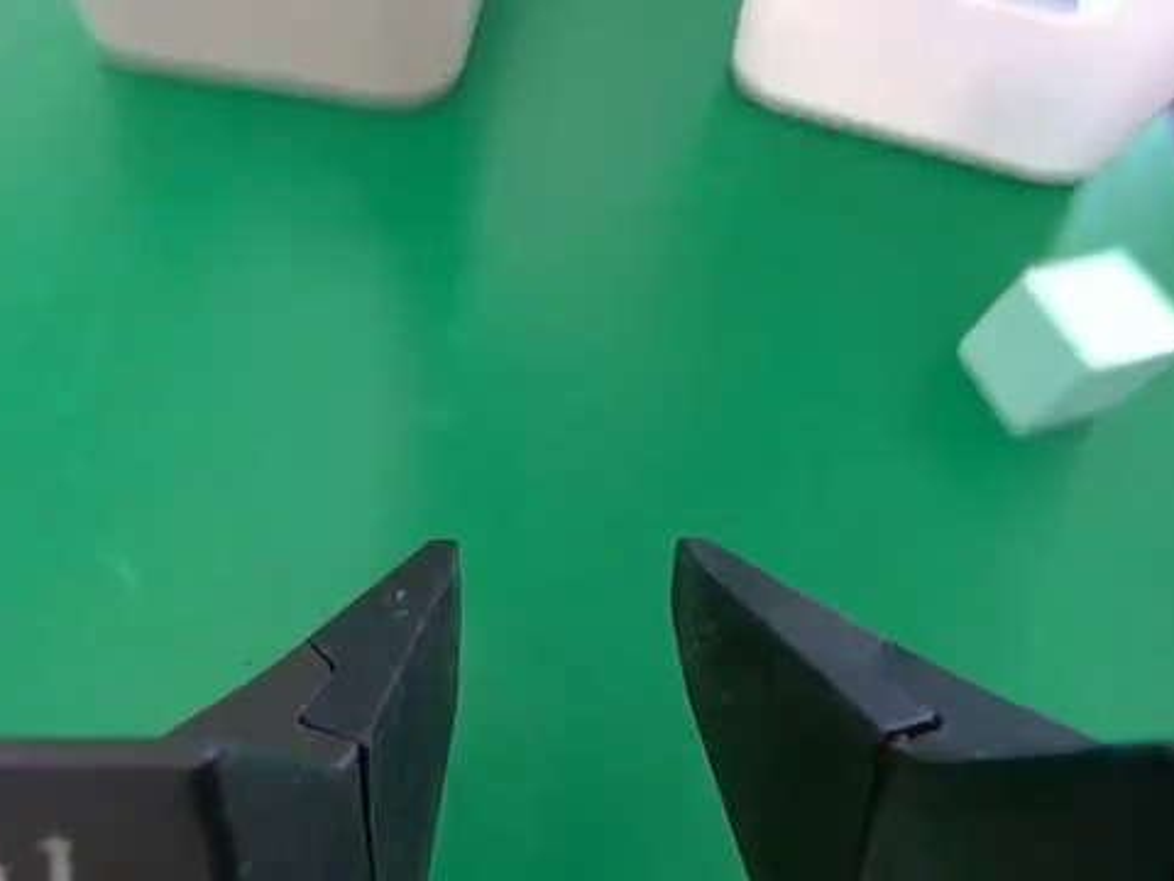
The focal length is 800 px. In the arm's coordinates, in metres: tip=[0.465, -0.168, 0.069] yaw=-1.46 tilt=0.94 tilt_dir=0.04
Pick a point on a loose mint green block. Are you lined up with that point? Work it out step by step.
Loose mint green block: at (1079, 341)
Where the gripper would land, going straight down: (511, 713)
Error right in the image ≈ 0.126 m
Error up in the image ≈ 0.075 m
Image right, in the arm's axes = (cos(yaw), sin(yaw)) = (cos(-1.46), sin(-1.46)) = (0.111, -0.994)
Image up, in the arm's axes = (-sin(yaw), cos(yaw)) = (0.994, 0.111)
Move = error right · image right + error up · image up = 0.126 · (0.111, -0.994) + 0.075 · (0.994, 0.111) = (0.089, -0.117) m
Target = tip + move = (0.465, -0.168) + (0.089, -0.117) = (0.554, -0.285) m
Length of the move = √(0.089² + (-0.117)²) = 0.147 m
Lined up (within 0.02 m)? 0.147 ≥ 0.02, so no
